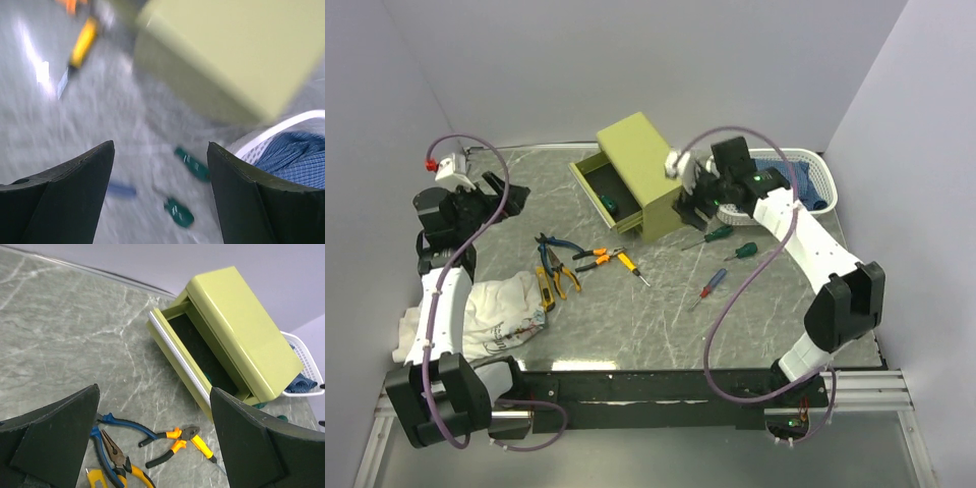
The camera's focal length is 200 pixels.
Where does the blue checked cloth at (297, 163) sit, left or right, with respect to the gripper?
Answer: Right.
How far in the gripper's pointing direction does the blue checked cloth at (297, 163) lie beyond the fingertips?
Answer: 8.7cm.
